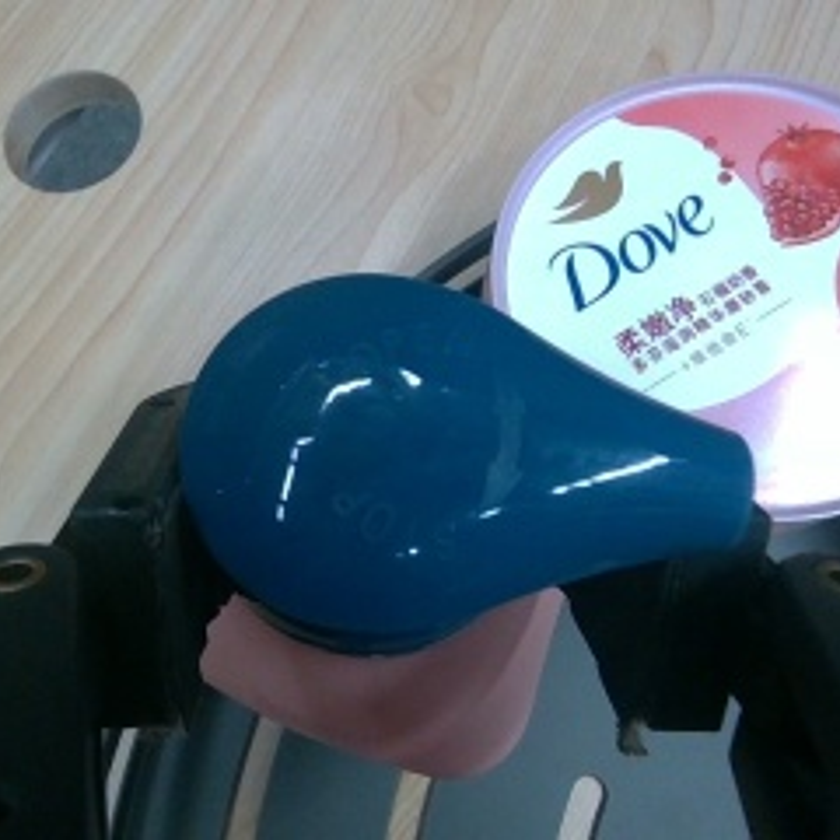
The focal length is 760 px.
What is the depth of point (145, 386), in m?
0.232
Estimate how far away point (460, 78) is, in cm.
25.0
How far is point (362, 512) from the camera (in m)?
0.076
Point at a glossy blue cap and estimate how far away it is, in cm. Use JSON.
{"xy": [432, 474], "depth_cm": 7.5}
